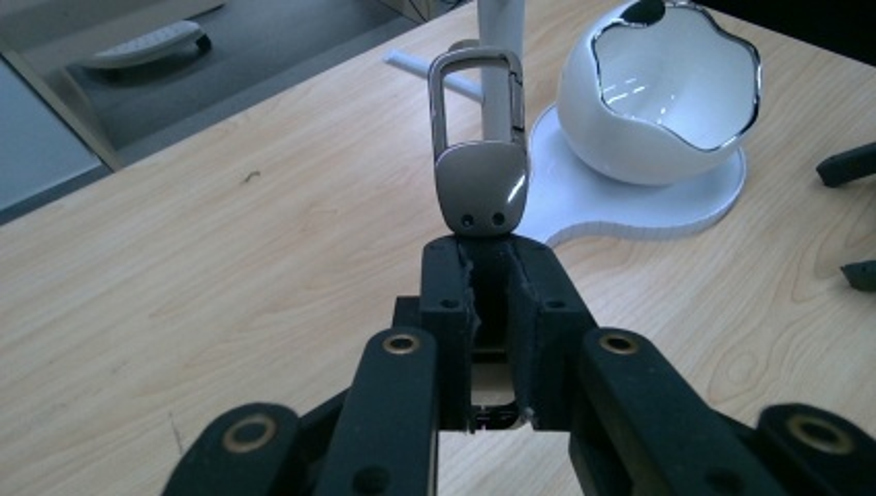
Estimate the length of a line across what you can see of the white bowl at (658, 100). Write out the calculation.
Actual size ≈ 13.4 cm
Edges: (558, 94), (759, 94)
Size in the image = 759 - 558 = 201 px
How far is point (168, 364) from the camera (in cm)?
30.2
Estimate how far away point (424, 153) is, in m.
0.40
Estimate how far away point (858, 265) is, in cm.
27.9
